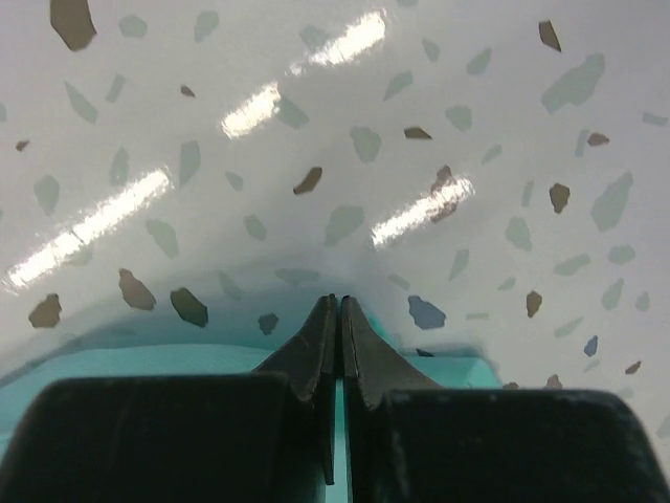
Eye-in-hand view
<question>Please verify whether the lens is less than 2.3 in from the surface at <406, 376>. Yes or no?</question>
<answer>Yes</answer>
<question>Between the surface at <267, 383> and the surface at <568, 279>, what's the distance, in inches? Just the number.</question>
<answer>7.2</answer>
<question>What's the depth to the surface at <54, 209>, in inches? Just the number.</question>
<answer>6.3</answer>
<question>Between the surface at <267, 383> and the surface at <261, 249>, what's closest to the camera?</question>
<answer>surface at <267, 383></answer>
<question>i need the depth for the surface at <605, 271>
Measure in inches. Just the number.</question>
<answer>7.2</answer>
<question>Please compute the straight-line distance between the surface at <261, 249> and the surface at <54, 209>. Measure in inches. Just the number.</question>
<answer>3.2</answer>
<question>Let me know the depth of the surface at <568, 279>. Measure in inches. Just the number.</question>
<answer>7.2</answer>
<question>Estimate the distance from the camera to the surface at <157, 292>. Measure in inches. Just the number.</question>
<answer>6.8</answer>
